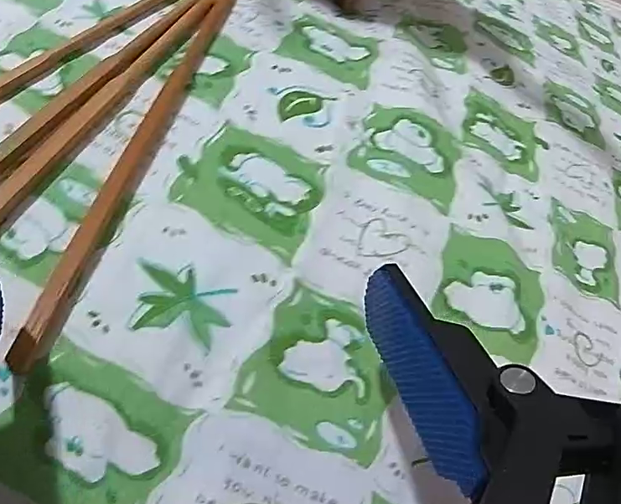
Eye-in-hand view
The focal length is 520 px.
less depth (the spot at x=474, y=87 vs the spot at x=216, y=491): The spot at x=216, y=491
the spot at x=474, y=87 → the spot at x=496, y=298 length: 118 millimeters
camera-to-spot at x=225, y=357 distance: 135 millimeters
camera-to-spot at x=250, y=183 distance: 169 millimeters
the spot at x=496, y=298 z-depth: 172 millimeters
depth to the spot at x=79, y=300: 130 millimeters
